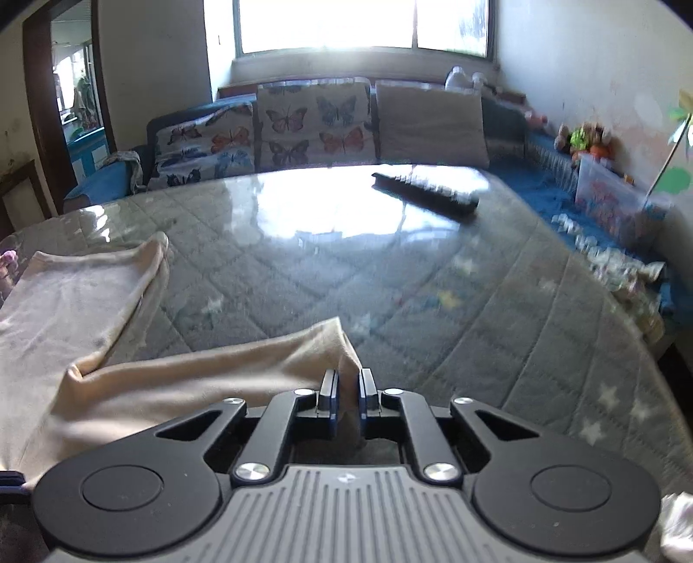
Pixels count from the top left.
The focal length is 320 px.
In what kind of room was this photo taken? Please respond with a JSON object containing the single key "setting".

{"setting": "living room"}

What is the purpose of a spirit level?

A spirit level is used to check whether a surface is perfectly horizontal or vertical.

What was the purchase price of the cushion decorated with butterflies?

The price of the cushion cannot be determined from the photo.

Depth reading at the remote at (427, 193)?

40.1 cm.

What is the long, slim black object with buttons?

A remote control

